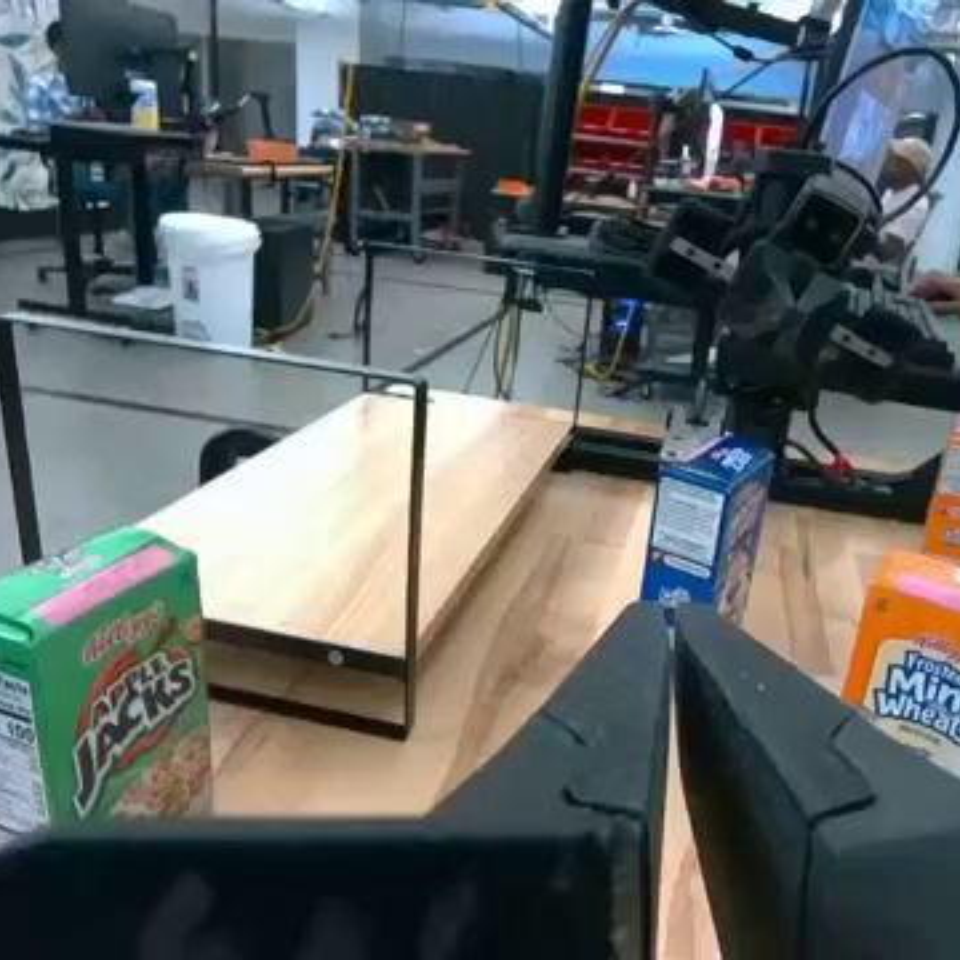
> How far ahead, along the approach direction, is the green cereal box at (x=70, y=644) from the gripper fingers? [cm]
14.0 cm
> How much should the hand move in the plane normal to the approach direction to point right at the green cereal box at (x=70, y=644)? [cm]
left 17.5 cm; down 8.3 cm
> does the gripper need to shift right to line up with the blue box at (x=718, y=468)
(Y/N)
Y
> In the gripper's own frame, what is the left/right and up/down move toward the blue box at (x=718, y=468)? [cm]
right 5.6 cm; down 9.1 cm
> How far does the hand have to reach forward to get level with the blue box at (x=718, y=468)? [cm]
33.6 cm
